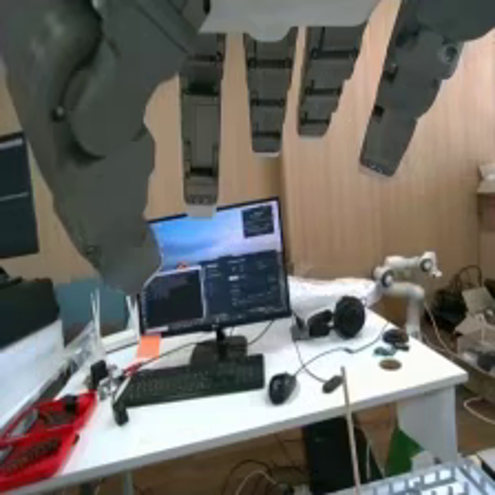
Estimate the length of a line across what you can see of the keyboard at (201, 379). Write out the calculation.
Actual size: about 43.2 cm
Endpoints: (123, 391), (263, 371)
Size in pixels = sqrt((263 - 123)^2 + (391 - 371)^2) = 141 px
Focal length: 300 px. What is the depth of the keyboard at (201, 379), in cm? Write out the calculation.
Depth = focal length * actual size / size in pixels = 300 * 43.2 / 141 = 91.9 cm
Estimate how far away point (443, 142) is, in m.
2.821
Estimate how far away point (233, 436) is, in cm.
70.3
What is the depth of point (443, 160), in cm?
283.6
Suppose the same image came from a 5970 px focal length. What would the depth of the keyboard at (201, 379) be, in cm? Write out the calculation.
Depth = focal length * actual size / size in pixels = 5970 * 43.2 / 141 = 1829.1 cm
